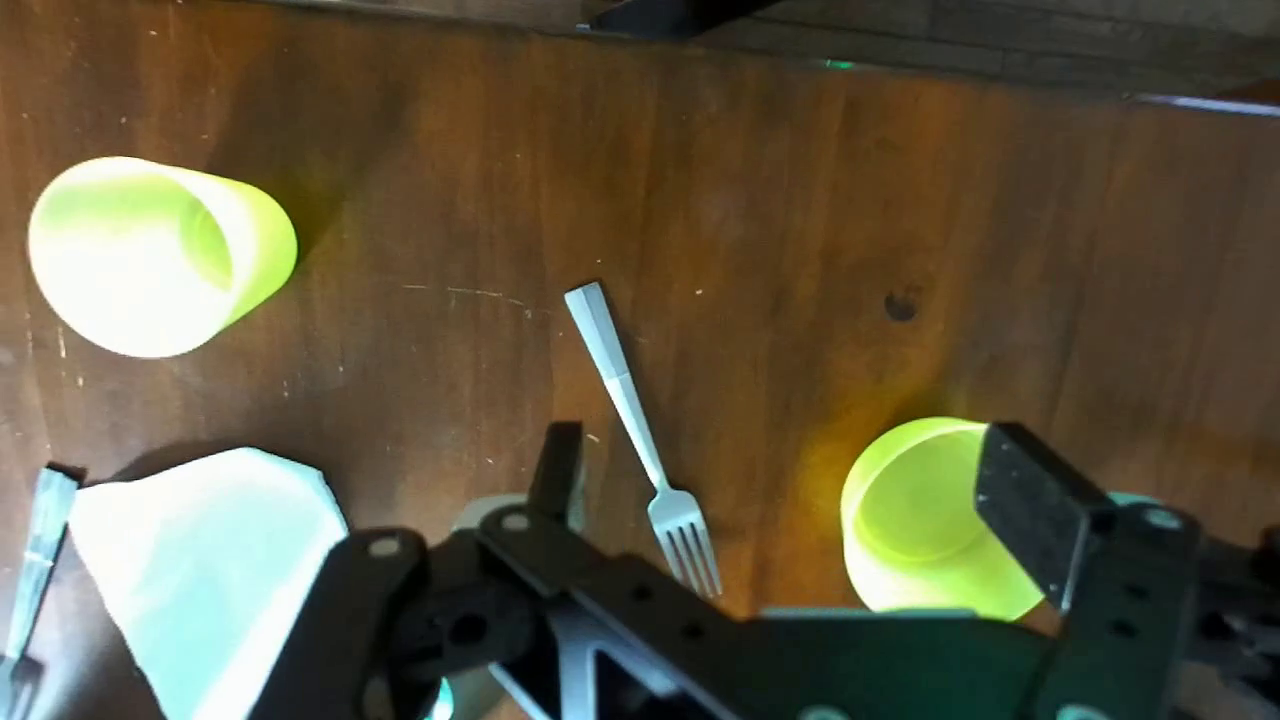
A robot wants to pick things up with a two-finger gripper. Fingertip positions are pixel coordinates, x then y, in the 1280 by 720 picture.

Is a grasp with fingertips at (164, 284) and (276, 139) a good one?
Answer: No

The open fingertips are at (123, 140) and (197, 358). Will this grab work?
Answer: Yes

